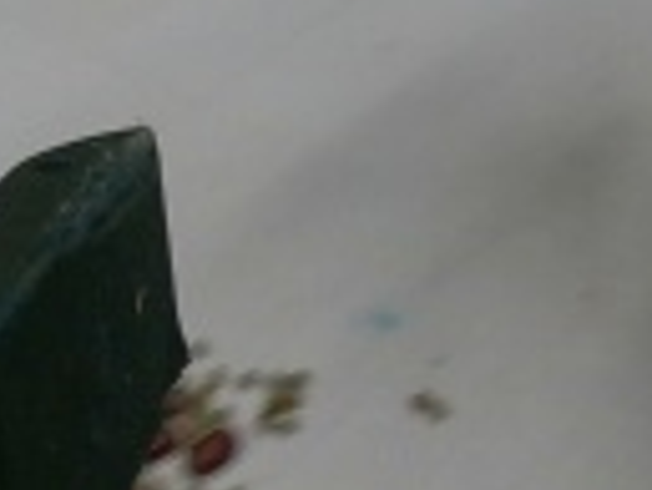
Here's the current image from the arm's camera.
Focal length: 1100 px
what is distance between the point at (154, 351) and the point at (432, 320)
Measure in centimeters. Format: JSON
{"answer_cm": 20.2}
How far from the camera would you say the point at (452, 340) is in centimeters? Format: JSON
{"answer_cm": 29.7}
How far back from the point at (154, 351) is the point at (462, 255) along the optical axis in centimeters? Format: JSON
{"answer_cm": 21.4}
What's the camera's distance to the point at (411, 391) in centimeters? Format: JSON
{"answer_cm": 28.5}
